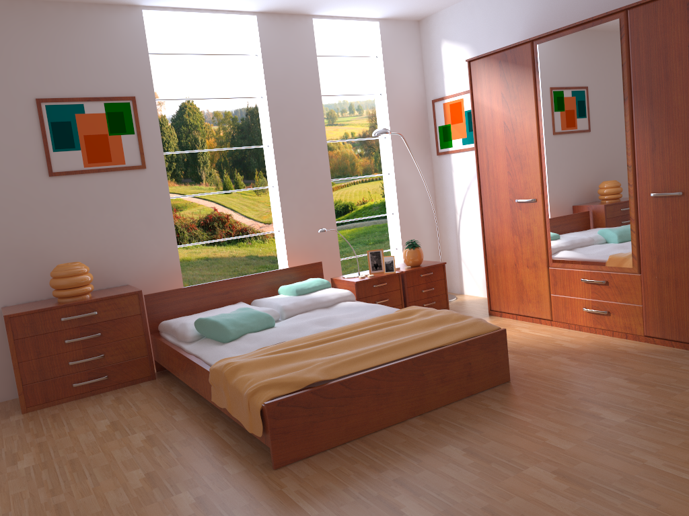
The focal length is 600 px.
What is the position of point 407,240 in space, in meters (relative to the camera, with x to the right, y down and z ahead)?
(0.59, -0.17, 5.63)

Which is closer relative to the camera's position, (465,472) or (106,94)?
(465,472)

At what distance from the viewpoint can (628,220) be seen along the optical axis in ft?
11.8

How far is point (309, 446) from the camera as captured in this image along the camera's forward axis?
262 cm

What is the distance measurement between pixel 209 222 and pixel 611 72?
4.54m

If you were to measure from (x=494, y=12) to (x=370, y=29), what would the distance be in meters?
1.19

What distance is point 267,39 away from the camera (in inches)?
189

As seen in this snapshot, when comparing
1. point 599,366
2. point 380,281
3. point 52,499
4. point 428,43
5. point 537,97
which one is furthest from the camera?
point 428,43

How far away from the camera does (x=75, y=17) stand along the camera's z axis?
13.3 feet

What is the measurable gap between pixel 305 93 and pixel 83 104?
1.75m

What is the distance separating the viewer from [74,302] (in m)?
3.76

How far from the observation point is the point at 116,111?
4221mm

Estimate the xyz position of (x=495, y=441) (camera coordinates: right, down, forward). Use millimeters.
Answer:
(650, 792, 2569)

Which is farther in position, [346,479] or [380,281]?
[380,281]

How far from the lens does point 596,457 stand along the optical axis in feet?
7.66

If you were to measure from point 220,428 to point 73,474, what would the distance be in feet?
2.28

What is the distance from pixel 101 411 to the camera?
3.53 meters

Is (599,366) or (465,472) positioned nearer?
(465,472)

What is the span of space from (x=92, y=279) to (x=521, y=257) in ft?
9.84

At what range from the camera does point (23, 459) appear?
2.95 metres

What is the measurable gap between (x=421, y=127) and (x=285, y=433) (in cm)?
381

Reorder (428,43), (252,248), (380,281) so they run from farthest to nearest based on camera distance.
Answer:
1. (252,248)
2. (428,43)
3. (380,281)

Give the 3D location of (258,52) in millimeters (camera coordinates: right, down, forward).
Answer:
(-692, -1663, 4811)
